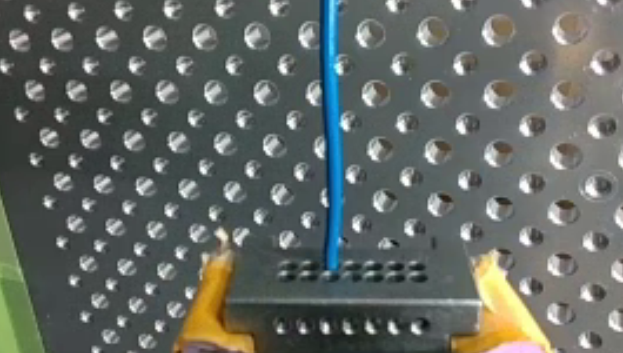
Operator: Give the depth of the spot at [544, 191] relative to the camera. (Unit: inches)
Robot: 8.9 in
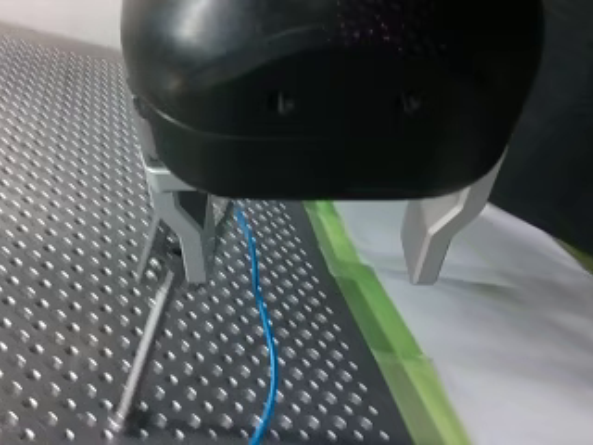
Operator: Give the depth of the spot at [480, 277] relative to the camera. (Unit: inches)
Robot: 24.9 in
